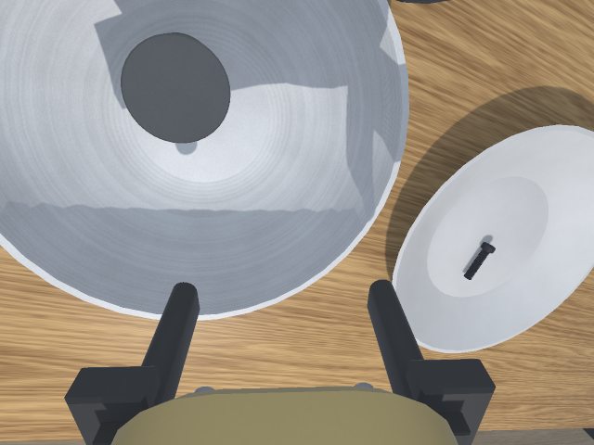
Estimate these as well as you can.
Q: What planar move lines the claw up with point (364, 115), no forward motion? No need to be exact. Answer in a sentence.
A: To aim the arm at point (364, 115), jog it 4 cm to the right and 6 cm up.
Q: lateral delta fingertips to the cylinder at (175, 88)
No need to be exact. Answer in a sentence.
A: Lining my fingers up with the cylinder at (175, 88) takes a sideways move of 3 cm to the left.
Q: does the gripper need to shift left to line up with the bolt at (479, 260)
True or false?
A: false
